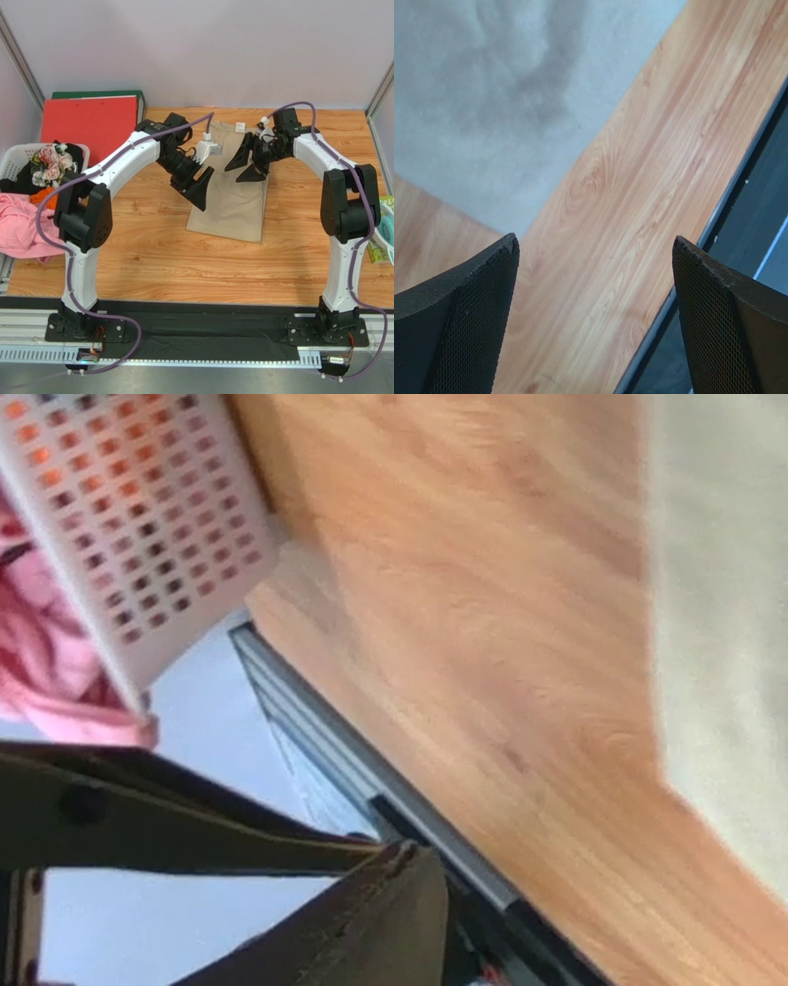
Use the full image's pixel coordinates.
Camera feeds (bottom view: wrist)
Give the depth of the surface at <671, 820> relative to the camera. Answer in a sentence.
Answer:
I'd estimate 38.9 centimeters.
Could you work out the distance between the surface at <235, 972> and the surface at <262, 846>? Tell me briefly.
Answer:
About 14.5 centimeters apart.
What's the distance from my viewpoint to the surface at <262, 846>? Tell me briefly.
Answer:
Close to 25.1 centimeters.
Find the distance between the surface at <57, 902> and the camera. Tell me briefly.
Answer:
Looks like 94.2 centimeters.
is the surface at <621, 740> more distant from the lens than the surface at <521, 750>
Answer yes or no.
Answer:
No.
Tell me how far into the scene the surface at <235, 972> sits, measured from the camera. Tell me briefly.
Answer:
About 10.7 centimeters from the camera.
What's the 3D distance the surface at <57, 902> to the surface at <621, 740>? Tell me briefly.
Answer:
Just about 64.4 centimeters.
